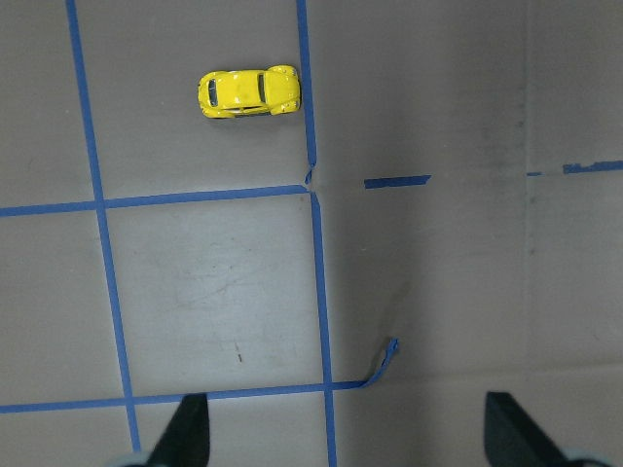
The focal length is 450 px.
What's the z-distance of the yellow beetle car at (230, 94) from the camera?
Looks like 45.3 cm.
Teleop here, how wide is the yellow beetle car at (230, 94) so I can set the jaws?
Best guess: 4.4 cm.
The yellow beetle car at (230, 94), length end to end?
That's around 10.5 cm.
